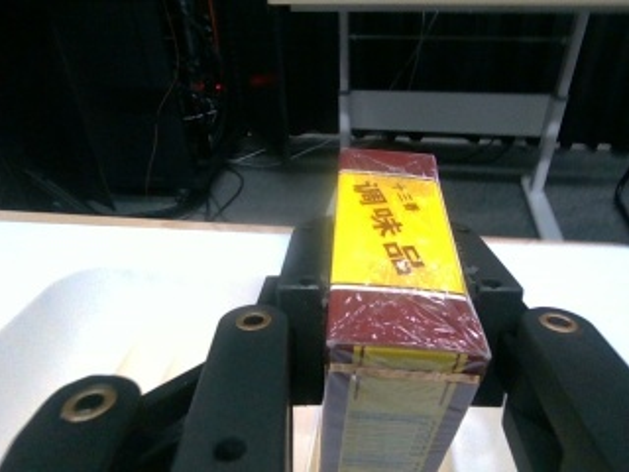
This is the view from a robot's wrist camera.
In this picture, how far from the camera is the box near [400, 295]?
Estimated at 71 mm.

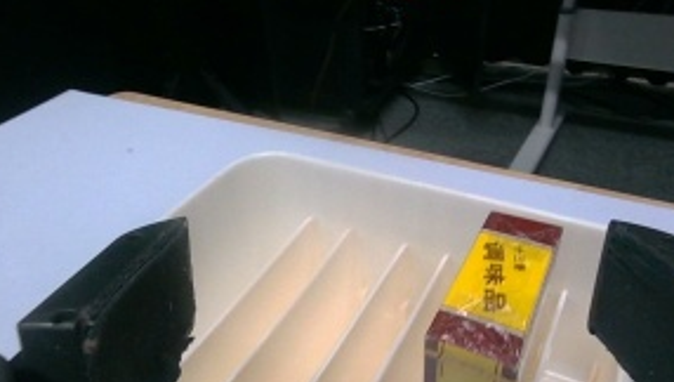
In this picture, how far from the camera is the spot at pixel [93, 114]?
Estimated at 554 mm.

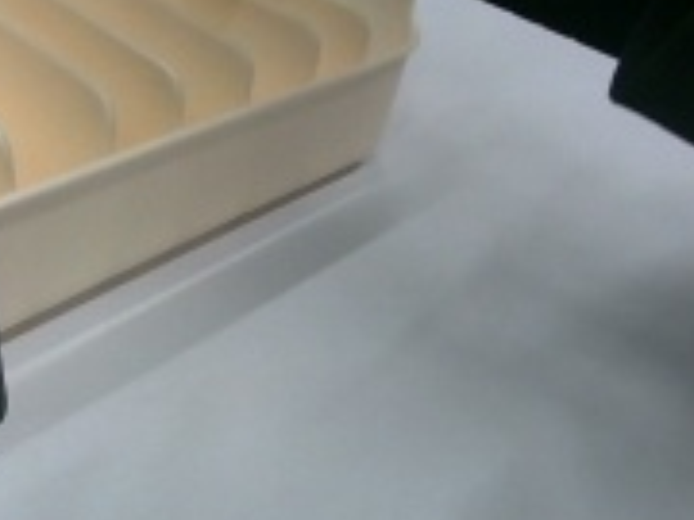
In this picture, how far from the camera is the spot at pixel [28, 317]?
Estimated at 221 mm.

